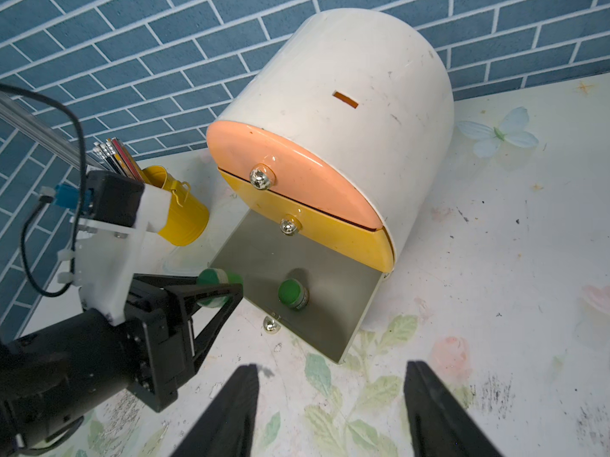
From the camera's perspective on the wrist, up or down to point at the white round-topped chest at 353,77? up
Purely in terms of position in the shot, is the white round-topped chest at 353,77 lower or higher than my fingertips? higher
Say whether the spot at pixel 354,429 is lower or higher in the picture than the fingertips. lower
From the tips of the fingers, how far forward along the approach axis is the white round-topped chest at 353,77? 8.2 inches
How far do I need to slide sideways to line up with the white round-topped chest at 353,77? right: 0.9 inches
